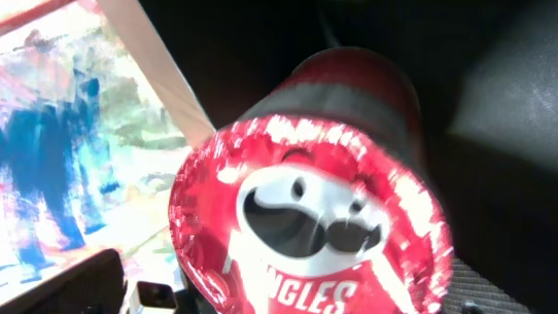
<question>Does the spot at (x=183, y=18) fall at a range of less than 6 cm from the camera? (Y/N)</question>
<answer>N.</answer>
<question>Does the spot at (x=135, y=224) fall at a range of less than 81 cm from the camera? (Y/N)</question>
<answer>N.</answer>
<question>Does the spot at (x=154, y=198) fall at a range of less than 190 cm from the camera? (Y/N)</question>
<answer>Y.</answer>
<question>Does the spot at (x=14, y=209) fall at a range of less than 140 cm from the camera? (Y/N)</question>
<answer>Y.</answer>
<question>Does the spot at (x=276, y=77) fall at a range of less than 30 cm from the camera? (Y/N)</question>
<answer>Y.</answer>
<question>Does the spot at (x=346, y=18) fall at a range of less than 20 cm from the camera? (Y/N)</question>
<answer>Y.</answer>
